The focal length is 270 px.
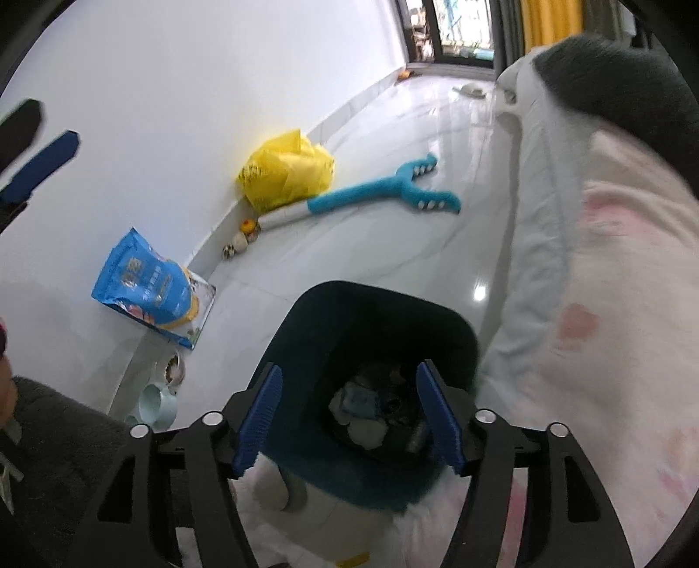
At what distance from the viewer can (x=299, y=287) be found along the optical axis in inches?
27.47

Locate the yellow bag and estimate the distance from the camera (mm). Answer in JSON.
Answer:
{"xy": [286, 175], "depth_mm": 759}

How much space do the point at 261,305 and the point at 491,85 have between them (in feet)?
6.24

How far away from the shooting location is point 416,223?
71.0 cm

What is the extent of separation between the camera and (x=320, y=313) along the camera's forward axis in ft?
1.15

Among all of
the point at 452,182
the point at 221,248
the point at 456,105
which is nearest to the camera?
the point at 452,182

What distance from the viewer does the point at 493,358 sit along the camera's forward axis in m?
0.24

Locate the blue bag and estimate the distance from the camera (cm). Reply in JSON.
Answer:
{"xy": [149, 284], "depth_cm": 55.7}

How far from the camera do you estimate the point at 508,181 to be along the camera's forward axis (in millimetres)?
711

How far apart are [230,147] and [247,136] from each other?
0.08 m

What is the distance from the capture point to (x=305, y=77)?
0.85m

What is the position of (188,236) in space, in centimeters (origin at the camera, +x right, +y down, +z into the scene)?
(-50.7, -18.5, 72.8)

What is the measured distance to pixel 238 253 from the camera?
2.755 ft

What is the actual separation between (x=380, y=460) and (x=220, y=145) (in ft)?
3.13

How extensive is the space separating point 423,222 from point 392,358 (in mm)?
406

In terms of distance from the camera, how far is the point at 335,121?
1114 millimetres

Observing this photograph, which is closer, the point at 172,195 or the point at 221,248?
the point at 172,195

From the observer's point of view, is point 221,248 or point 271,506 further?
point 221,248

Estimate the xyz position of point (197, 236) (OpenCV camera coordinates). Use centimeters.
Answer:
(-49.0, -18.9, 75.8)
